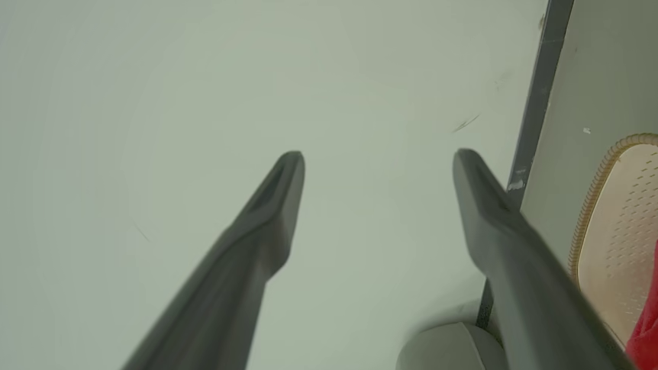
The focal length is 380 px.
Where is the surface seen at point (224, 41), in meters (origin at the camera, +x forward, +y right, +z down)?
(0.473, -0.132, -0.183)

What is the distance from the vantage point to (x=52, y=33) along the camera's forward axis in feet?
1.486

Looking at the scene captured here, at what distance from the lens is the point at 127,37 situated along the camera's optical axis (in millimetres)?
465

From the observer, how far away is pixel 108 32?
1.511 feet

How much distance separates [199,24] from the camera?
1.515 ft

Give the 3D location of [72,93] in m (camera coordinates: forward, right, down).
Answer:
(0.483, -0.321, -0.116)

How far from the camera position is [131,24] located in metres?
0.459

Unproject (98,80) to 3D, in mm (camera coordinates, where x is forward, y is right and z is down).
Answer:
(481, -290, -132)

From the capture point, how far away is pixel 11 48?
453mm

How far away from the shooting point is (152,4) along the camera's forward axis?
447 mm

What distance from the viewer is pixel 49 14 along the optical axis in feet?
1.452

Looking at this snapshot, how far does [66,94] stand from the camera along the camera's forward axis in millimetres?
482
